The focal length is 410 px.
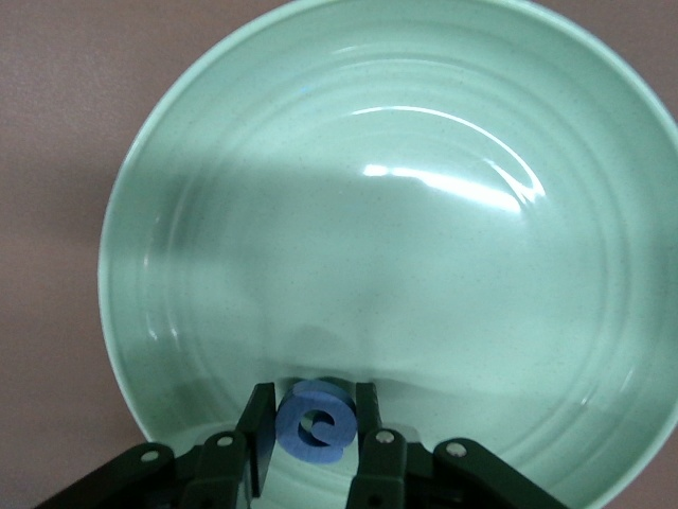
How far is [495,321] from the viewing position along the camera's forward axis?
0.503 ft

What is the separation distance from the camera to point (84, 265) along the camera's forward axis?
0.161 m

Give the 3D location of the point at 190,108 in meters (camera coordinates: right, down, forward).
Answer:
(-0.048, -0.047, 0.129)

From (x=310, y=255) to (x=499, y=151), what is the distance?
0.076 metres

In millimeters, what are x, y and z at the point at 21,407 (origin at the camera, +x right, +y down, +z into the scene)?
(-137, 65, 174)

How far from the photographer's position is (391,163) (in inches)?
5.71

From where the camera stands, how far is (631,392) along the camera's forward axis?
14.3 centimetres

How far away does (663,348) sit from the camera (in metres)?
0.137

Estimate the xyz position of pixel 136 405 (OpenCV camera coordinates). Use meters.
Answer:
(-0.073, 0.053, 0.144)

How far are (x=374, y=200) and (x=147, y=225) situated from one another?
0.079 meters

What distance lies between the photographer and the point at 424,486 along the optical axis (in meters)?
0.104

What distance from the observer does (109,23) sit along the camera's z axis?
145 millimetres

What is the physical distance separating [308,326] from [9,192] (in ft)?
0.418

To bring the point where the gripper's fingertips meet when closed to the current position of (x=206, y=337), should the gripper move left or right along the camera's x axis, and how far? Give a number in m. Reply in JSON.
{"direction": "left", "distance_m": 0.041}

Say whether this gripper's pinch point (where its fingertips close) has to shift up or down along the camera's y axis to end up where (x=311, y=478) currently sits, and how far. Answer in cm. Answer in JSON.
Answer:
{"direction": "down", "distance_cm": 2.9}

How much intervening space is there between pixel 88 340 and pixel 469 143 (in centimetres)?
16.8

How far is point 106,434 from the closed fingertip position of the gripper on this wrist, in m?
0.092

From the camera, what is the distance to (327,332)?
158mm

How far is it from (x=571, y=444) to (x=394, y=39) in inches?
6.17

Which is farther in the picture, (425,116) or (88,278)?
(88,278)

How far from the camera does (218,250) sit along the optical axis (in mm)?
152

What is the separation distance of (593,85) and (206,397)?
0.171 m

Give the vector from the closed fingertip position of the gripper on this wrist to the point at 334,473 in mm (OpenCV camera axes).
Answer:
(8, 28, 0)
